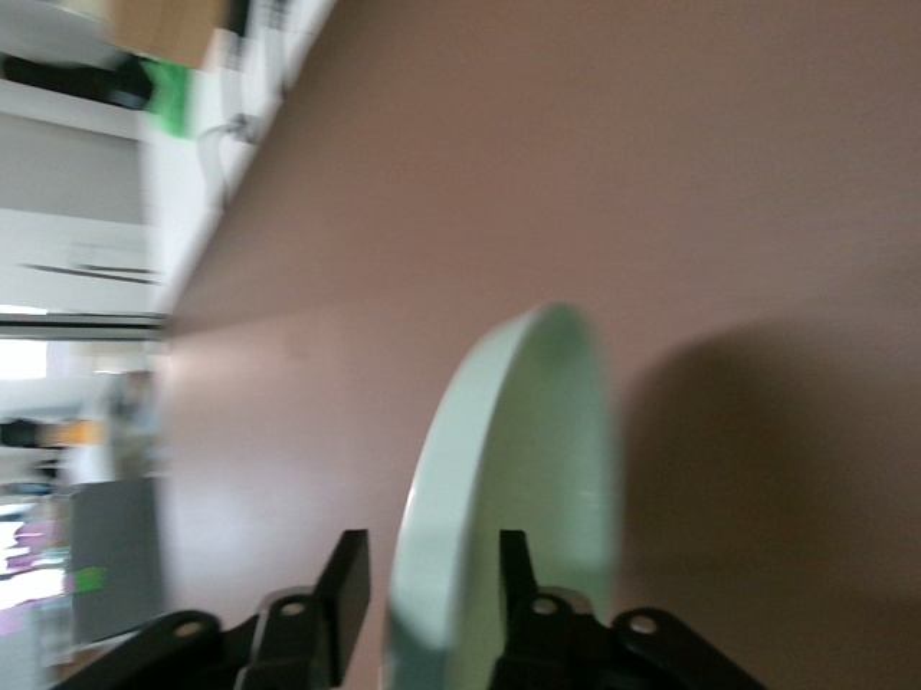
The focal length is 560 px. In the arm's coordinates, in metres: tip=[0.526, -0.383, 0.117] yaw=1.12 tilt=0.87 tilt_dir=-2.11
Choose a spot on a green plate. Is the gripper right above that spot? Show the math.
Green plate: at (533, 447)
Where the gripper would land: (661, 483)
Error right in the image ≈ -0.018 m
Error up in the image ≈ 0.022 m
Image right, in the arm's axes = (cos(yaw), sin(yaw)) = (cos(1.12), sin(1.12)) = (0.436, 0.900)
Image up, in the arm's axes = (-sin(yaw), cos(yaw)) = (-0.900, 0.436)
Move = error right × image right + error up × image up = -0.018 × (0.436, 0.900) + 0.022 × (-0.900, 0.436) = (-0.028, -0.007) m
Goal = tip + move = (0.526, -0.383) + (-0.028, -0.007) = (0.498, -0.390) m
Distance to move = √((-0.028)² + (-0.007)²) = 0.029 m
Lined up (within 0.02 m)? 0.029 ≥ 0.02, so no
